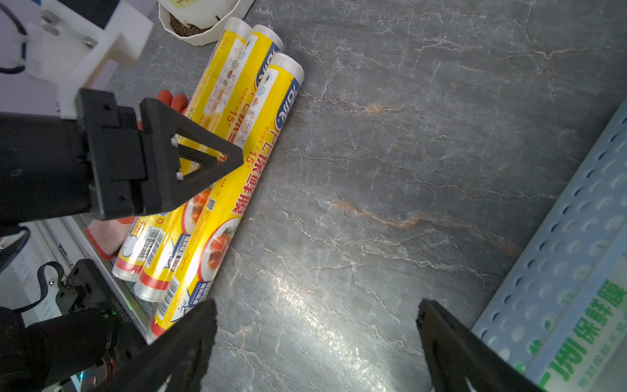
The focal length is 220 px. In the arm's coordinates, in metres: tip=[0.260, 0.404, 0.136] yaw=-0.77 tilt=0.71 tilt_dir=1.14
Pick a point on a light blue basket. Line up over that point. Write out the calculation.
Light blue basket: at (571, 256)
Where the gripper would land: (350, 274)
Error right in the picture ≈ 0.135 m
Error up in the picture ≈ 0.023 m
Picture right, in the arm's axes = (cos(yaw), sin(yaw)) = (cos(-0.77), sin(-0.77)) = (0.718, -0.696)
Picture up, in the arm's axes = (-sin(yaw), cos(yaw)) = (0.696, 0.718)
Move = error right × picture right + error up × picture up = 0.135 × (0.718, -0.696) + 0.023 × (0.696, 0.718) = (0.113, -0.077) m
Goal = tip + move = (0.260, 0.404) + (0.113, -0.077) = (0.373, 0.327) m
Length of the move = √(0.113² + (-0.077)²) = 0.137 m
Already lined up (within 0.02 m)? 0.137 ≥ 0.02, so no
